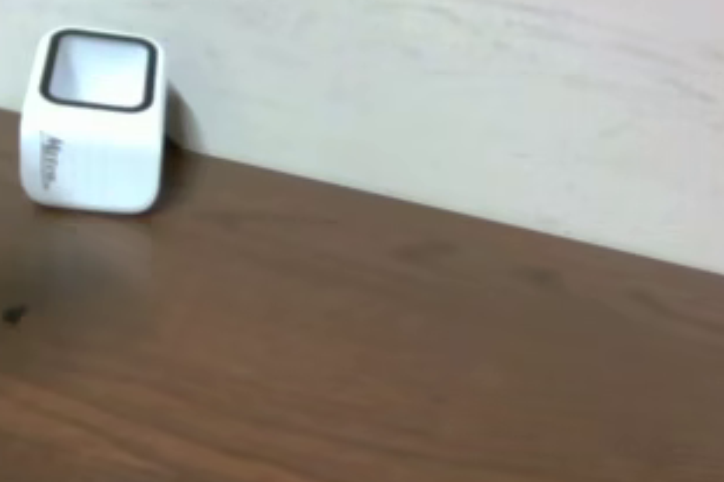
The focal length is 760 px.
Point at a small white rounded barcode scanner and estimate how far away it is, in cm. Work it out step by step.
Pixel: (96, 91)
Edge pixels: (22, 113), (163, 126)
Size in pixels = sqrt((163 - 22)^2 + (126 - 113)^2) = 142 px
Physical size: about 8.6 cm
Depth = focal length * physical size / size in pixels = 760 * 8.6 / 142 = 46.0 cm
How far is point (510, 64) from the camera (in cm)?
52.1
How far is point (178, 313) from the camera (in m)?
0.414
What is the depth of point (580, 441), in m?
0.377
